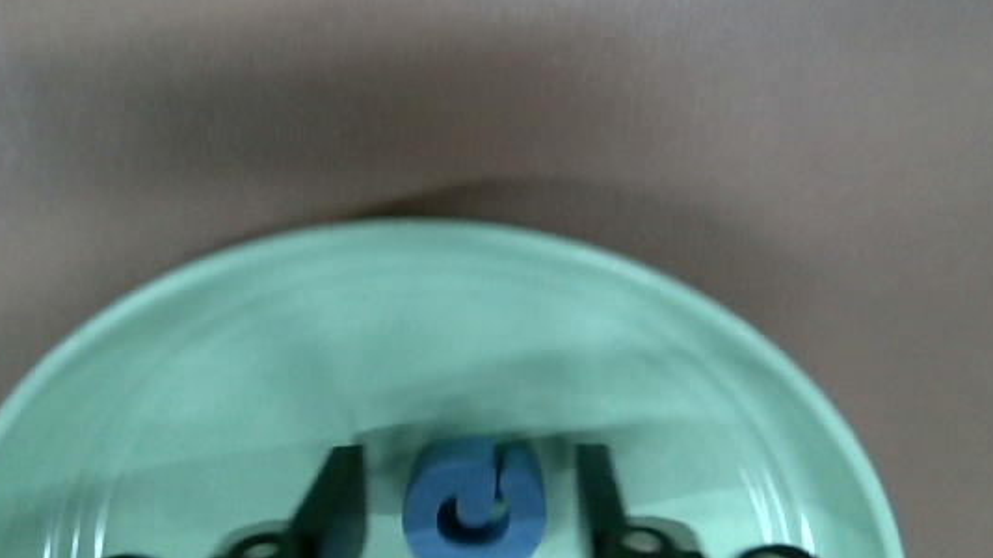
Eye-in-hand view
To reach the mint green plate at <179, 425>, the hand has to go left.
Seen from the camera, the mint green plate at <179, 425> lies at a depth of 6 inches.
